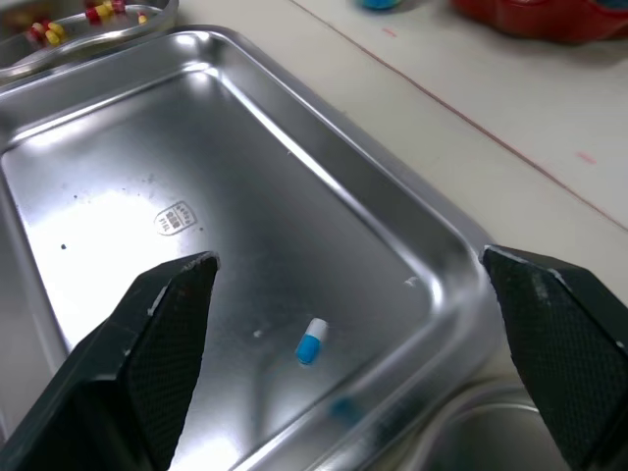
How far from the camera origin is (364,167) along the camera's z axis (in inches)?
8.14

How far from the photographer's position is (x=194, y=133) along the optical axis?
10.14 inches

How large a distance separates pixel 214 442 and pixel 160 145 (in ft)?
0.610

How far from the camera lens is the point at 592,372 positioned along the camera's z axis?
0.062m

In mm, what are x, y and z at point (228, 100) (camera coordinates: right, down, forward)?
(-63, -99, 278)

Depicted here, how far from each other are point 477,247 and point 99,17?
0.394 meters

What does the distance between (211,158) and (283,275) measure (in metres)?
0.100

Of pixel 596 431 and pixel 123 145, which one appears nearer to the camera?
pixel 596 431

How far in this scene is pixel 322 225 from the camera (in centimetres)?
20.7

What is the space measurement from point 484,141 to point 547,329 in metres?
0.195

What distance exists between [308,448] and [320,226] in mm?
108

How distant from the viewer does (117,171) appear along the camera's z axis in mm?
238

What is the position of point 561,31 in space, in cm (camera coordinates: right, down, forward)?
(17.8, -14.8, 27.2)

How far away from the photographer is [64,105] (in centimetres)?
26.9

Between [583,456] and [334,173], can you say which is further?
[334,173]

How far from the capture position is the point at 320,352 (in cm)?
16.5

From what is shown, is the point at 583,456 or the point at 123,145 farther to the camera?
the point at 123,145

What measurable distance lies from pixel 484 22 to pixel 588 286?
307 millimetres

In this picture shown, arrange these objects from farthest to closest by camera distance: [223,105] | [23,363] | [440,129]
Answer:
[223,105] > [440,129] > [23,363]

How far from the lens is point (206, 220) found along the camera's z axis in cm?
21.2

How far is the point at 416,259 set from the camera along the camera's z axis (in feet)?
0.613

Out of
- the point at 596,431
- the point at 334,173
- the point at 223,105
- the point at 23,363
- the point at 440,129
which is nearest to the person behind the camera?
the point at 596,431

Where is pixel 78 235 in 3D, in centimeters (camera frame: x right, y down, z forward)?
(-13.0, -0.1, 20.8)
